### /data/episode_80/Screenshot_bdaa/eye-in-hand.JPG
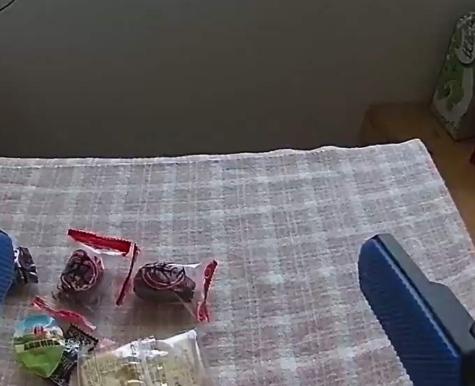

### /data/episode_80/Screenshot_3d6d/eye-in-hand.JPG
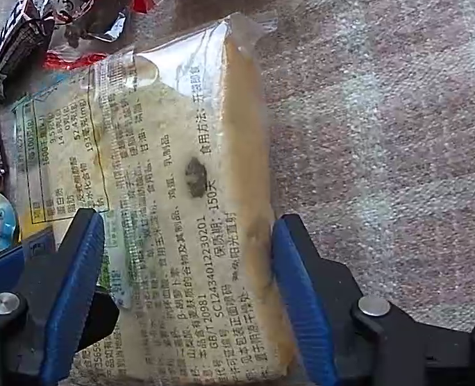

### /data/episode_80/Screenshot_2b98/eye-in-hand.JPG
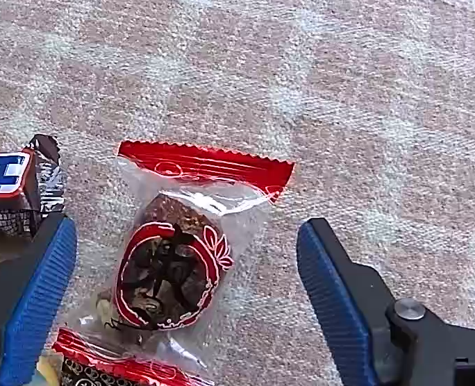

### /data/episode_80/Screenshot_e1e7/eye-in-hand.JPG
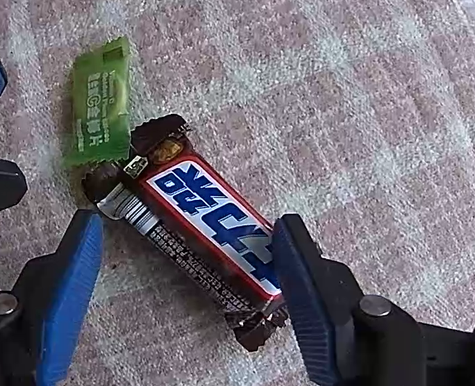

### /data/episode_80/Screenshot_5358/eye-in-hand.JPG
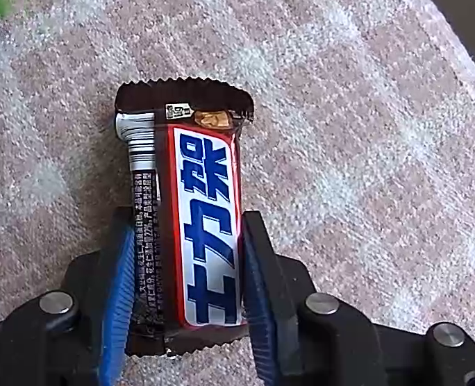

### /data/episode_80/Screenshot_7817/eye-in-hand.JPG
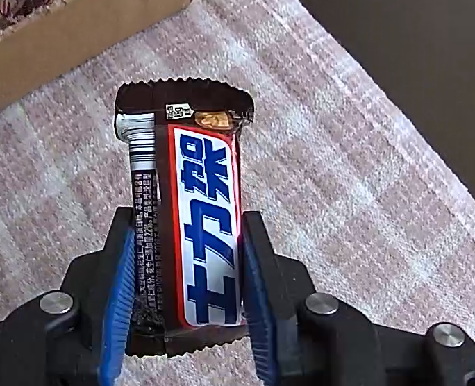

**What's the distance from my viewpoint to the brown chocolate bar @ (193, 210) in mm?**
110 millimetres

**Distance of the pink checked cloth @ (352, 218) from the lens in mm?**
203 millimetres

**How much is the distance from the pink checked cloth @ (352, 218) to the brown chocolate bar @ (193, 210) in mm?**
115 millimetres

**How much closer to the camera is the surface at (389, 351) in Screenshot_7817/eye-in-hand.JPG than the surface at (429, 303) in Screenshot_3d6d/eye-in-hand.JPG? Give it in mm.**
50 millimetres

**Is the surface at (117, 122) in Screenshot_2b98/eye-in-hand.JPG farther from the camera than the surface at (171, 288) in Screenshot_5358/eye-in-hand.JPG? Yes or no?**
yes

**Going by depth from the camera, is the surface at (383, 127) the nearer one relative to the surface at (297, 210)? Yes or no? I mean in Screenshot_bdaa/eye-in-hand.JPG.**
no

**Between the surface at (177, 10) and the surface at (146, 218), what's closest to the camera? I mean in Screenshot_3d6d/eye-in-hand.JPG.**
the surface at (146, 218)

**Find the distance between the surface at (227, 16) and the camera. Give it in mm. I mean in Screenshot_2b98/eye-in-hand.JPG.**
168 millimetres

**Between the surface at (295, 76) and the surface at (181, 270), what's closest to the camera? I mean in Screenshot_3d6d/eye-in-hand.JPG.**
the surface at (181, 270)

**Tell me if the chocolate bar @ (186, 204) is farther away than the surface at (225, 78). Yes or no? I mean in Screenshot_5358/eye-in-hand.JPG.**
no

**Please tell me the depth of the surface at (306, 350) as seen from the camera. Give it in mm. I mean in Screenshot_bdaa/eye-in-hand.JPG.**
322 millimetres

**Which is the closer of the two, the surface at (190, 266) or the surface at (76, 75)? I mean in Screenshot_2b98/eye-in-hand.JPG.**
the surface at (190, 266)

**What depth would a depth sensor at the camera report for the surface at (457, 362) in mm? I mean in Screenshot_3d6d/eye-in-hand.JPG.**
72 millimetres

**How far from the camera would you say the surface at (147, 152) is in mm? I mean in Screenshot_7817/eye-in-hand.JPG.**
112 millimetres

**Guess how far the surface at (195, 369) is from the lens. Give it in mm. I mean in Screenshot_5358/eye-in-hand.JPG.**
127 millimetres

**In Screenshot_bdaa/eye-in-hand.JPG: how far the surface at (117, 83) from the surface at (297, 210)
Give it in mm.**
531 millimetres

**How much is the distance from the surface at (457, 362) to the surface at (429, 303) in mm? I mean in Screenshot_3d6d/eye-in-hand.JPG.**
59 millimetres

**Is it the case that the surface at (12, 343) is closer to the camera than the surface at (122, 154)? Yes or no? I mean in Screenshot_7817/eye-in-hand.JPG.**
yes

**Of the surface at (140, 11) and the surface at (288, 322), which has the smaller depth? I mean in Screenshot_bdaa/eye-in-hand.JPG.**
the surface at (288, 322)

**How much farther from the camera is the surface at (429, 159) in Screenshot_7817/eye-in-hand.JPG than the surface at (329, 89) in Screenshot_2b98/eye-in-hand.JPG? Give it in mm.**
52 millimetres

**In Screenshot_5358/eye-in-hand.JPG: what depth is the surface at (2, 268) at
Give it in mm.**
120 millimetres

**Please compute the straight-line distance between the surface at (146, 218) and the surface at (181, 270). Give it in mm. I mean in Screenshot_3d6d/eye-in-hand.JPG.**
18 millimetres

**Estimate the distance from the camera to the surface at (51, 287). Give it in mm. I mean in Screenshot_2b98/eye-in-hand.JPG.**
95 millimetres

